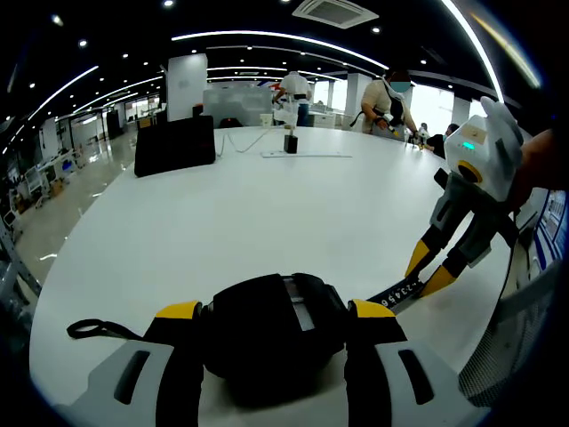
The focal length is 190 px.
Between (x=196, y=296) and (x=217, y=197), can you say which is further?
(x=217, y=197)

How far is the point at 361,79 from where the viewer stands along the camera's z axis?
13.800 ft

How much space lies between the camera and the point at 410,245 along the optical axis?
24.3 cm

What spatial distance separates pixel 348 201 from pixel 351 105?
588.2 centimetres

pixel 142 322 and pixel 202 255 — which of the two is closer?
pixel 142 322

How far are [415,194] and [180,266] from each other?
0.537 m

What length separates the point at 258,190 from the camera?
1.158 ft

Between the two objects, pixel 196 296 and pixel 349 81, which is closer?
pixel 196 296

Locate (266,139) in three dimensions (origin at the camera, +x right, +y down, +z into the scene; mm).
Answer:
(-61, -320, 733)

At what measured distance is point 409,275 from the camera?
0.570ft

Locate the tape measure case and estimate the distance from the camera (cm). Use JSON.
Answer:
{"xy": [271, 334], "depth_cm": 6.7}

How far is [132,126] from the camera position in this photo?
359.0 cm

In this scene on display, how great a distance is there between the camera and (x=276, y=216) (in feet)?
0.945

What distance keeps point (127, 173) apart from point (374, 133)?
1.638m

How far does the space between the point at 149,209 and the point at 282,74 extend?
256.80 inches

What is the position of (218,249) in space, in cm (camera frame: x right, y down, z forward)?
(-7.8, 4.1, 22.4)

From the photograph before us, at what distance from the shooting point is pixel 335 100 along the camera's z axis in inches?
197.33

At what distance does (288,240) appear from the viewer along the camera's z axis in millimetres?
246
